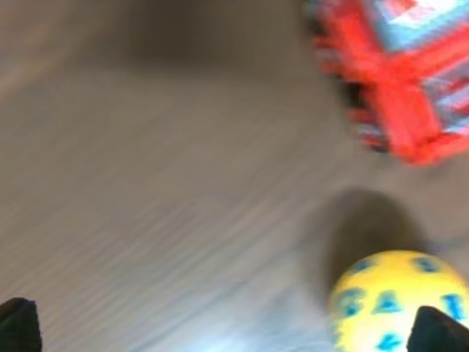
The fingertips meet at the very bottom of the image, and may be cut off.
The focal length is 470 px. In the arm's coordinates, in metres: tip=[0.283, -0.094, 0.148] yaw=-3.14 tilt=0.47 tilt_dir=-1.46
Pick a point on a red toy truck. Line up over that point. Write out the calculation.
Red toy truck: pixel (422, 59)
Spot straight below the gripper: (235, 246)
Offset right in the image ≈ 0.079 m
Offset up in the image ≈ 0.086 m
Image right, in the arm's axes = (cos(yaw), sin(yaw)) = (cos(-3.14), sin(-3.14)) = (-1.000, -0.002)
Image up, in the arm's axes = (-sin(yaw), cos(yaw)) = (0.002, -1.000)
Move = offset right * image right + offset up * image up = 0.079 * (-1.000, -0.002) + 0.086 * (0.002, -1.000) = (-0.079, -0.086) m
New position = tip + move = (0.283, -0.094) + (-0.079, -0.086) = (0.204, -0.180) m
Length of the move = sqrt((-0.079)^2 + (-0.086)^2) = 0.117 m
Already lined up (within 0.02 m)? 0.117 >= 0.02, so no
